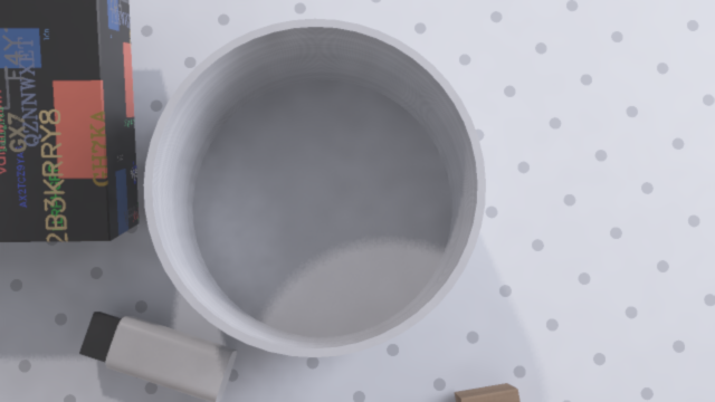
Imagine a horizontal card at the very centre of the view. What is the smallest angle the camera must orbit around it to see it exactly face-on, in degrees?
approximately 7 deg
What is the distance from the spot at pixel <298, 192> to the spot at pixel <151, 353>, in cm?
approximately 7 cm
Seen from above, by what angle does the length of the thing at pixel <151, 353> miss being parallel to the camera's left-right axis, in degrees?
approximately 18 deg
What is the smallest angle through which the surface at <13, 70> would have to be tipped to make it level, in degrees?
approximately 14 deg
